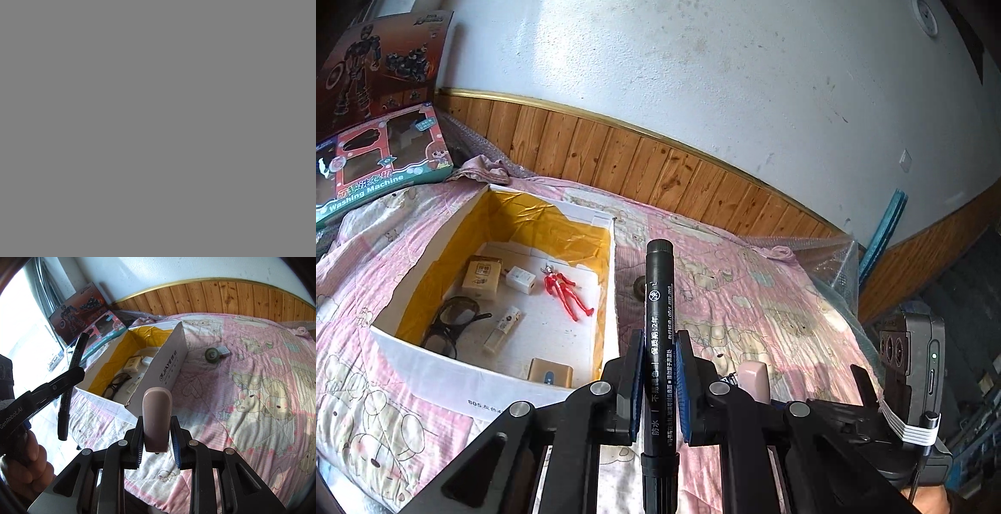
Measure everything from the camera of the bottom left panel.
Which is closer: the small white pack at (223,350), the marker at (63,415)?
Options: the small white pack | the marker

the marker

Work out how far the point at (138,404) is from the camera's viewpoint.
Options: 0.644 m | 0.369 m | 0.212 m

0.212 m

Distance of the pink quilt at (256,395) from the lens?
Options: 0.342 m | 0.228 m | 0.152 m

0.228 m

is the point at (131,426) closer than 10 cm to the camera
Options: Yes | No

No

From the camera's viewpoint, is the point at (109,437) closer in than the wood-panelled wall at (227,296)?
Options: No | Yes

Yes

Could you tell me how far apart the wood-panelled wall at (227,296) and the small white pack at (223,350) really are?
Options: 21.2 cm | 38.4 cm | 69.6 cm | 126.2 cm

38.4 cm

